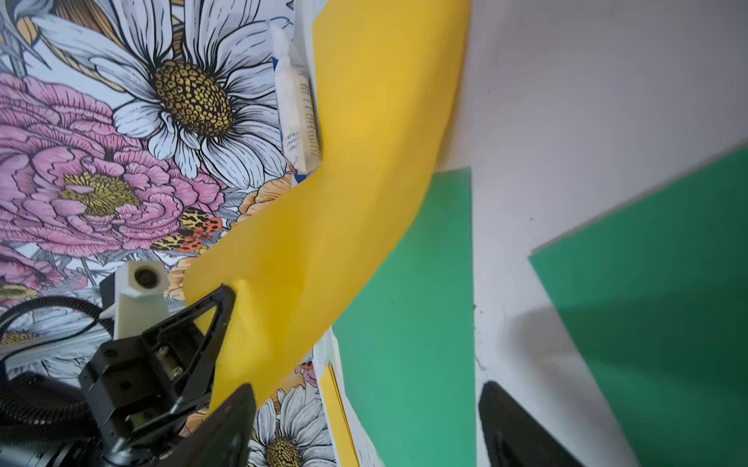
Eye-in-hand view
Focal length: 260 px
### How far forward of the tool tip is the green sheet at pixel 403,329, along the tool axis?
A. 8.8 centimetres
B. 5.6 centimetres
A.

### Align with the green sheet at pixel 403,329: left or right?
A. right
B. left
A.

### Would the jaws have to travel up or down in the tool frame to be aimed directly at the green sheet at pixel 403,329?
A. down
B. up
A.

